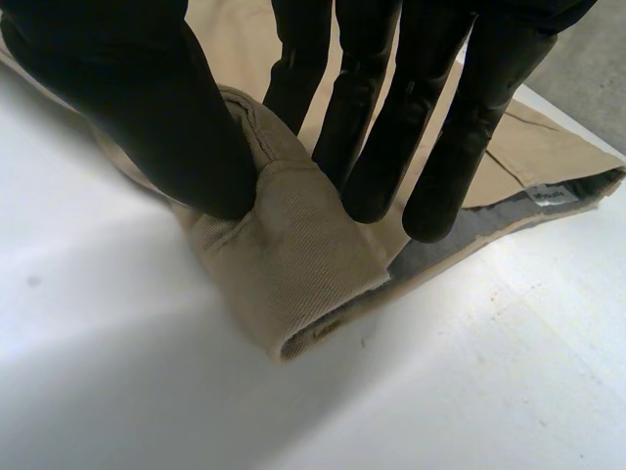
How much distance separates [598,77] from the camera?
573mm

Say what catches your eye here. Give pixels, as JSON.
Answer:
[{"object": "shorts", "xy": [293, 255]}]

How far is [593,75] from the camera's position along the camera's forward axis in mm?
577

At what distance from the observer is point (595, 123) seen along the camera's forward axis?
0.587 meters
